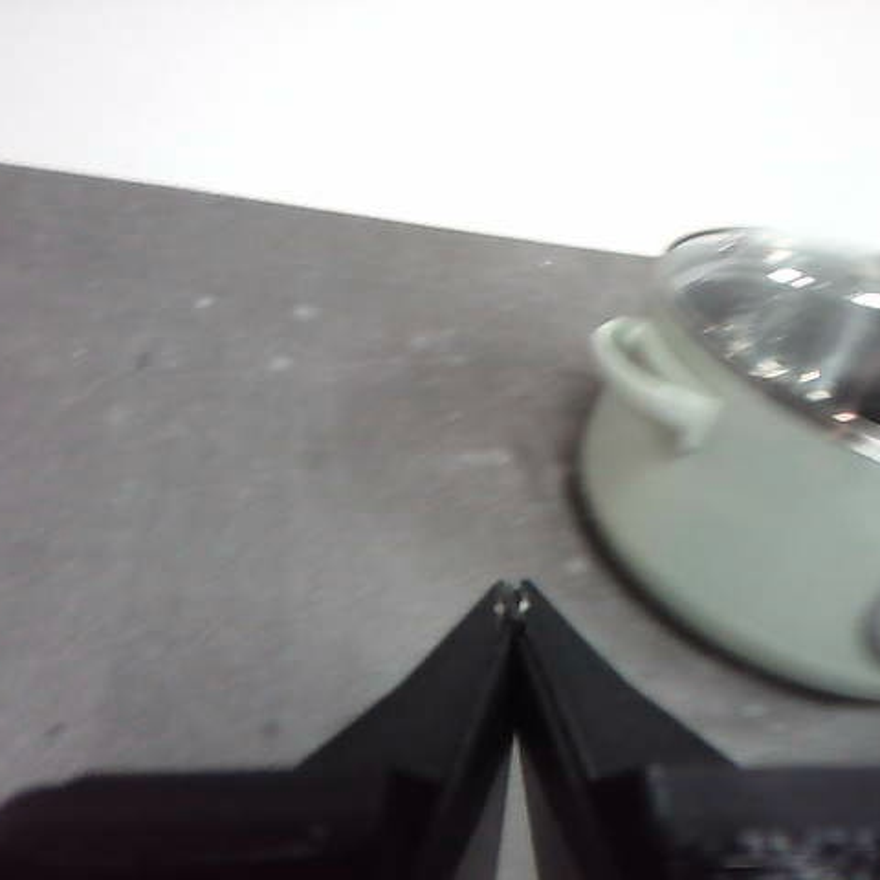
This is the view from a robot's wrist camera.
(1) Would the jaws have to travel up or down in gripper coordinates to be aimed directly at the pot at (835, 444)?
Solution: down
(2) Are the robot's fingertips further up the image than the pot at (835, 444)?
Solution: no
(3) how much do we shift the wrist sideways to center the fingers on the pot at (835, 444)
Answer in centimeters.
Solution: right by 12.2
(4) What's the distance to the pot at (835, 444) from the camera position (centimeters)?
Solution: 31.6
